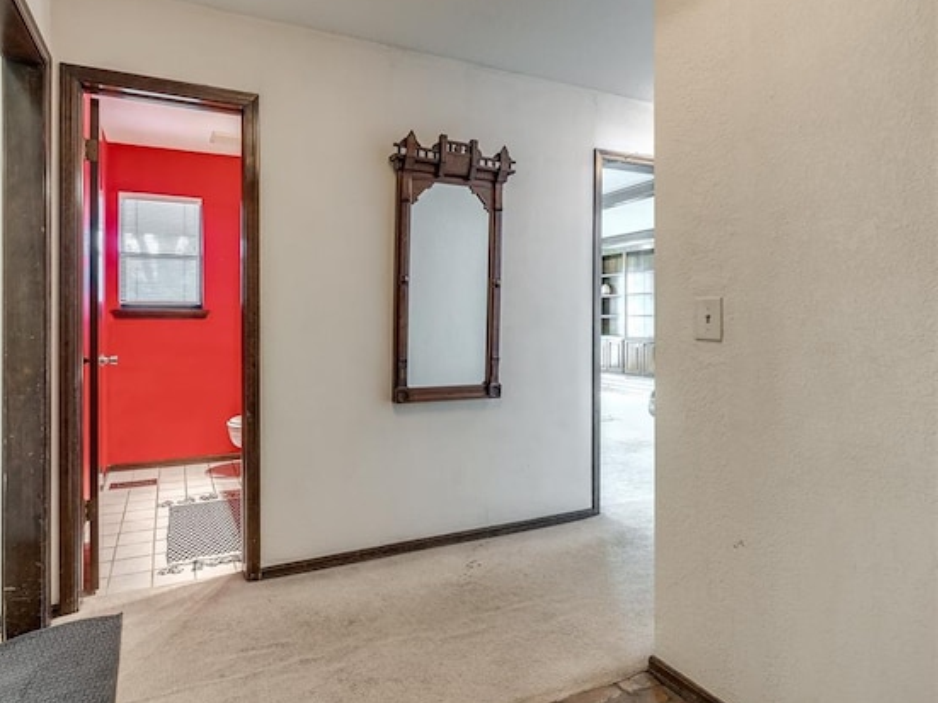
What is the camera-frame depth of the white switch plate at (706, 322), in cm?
164.7
